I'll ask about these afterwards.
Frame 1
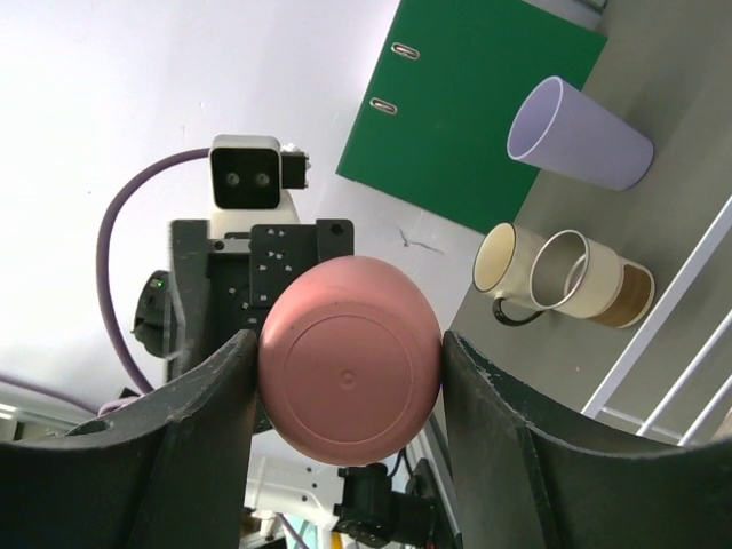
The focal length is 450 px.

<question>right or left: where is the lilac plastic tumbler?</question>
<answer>right</answer>
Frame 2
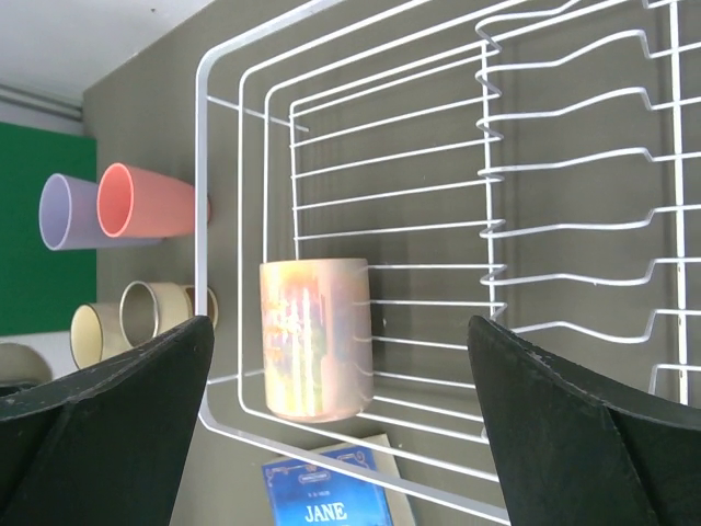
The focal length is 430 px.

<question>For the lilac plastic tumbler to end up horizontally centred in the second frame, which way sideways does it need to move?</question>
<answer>right</answer>
